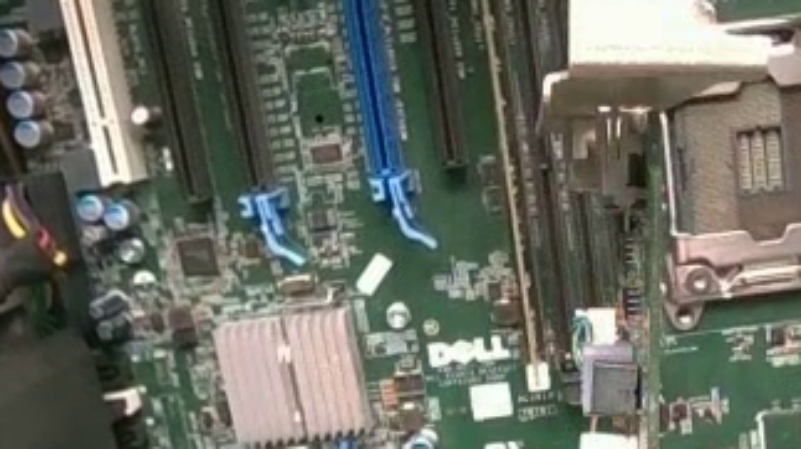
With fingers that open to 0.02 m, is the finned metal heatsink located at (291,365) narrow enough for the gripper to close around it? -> No
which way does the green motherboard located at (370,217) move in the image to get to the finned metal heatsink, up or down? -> Down
